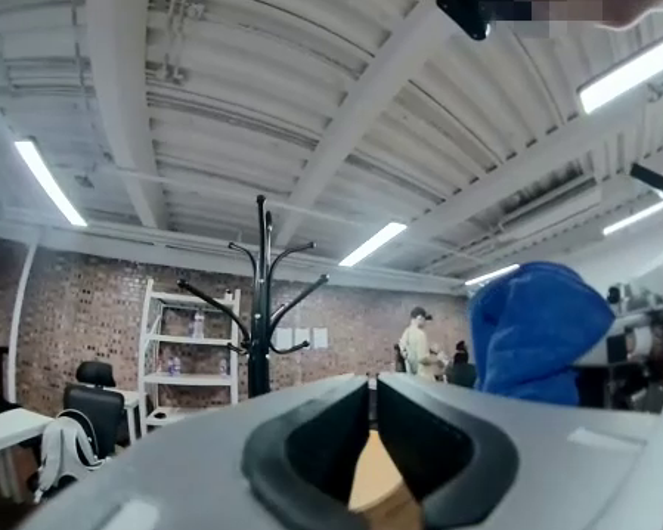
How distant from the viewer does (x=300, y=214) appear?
7.175 ft

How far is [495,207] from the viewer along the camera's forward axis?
2411 mm

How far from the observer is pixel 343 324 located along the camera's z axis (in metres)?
3.365

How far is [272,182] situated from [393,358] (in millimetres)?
3229

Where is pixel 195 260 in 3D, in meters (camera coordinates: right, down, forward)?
(-1.775, -0.059, 2.734)

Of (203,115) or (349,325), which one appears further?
(349,325)

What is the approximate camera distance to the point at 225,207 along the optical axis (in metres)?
2.503

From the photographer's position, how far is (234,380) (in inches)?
78.71

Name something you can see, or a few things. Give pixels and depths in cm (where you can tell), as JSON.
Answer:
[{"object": "rack", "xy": [260, 298], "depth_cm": 54.0}, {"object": "cloth", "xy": [538, 331]}]

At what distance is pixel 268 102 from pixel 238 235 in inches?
80.71

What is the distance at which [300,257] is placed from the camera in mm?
2933

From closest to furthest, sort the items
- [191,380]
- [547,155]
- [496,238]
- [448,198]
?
[547,155] → [191,380] → [448,198] → [496,238]

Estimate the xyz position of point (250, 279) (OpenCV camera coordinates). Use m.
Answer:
(-1.111, 0.199, 2.995)

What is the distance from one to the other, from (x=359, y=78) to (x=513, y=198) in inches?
93.00

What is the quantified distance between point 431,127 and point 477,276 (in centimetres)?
348.6

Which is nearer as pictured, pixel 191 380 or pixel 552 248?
pixel 191 380

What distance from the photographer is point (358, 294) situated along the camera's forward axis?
368.0 cm

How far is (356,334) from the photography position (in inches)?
133.73
